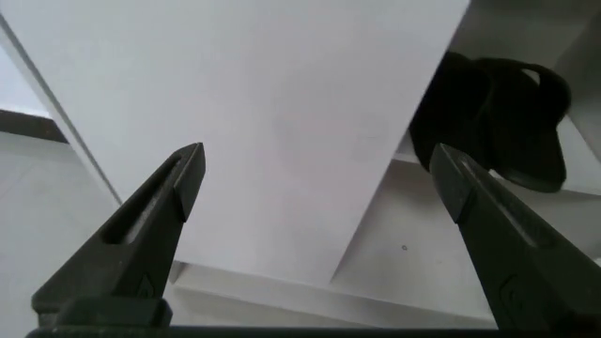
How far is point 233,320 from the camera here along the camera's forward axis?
1.625 feet

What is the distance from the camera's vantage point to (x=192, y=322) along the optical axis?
496 mm

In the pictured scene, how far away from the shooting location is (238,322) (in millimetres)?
499

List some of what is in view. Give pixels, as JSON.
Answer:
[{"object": "black slippers", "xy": [512, 113]}]
